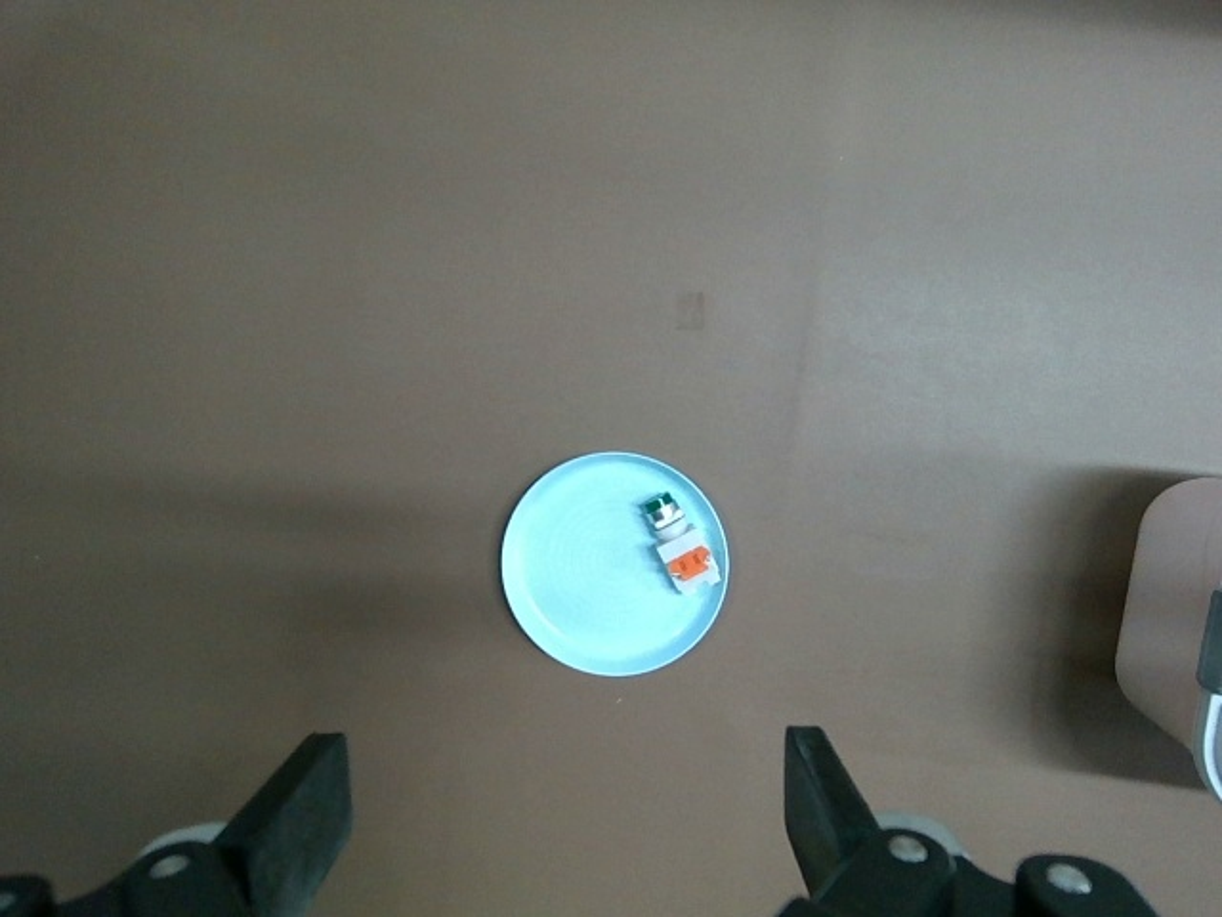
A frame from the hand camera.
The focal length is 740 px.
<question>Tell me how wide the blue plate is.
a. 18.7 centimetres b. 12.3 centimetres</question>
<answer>a</answer>
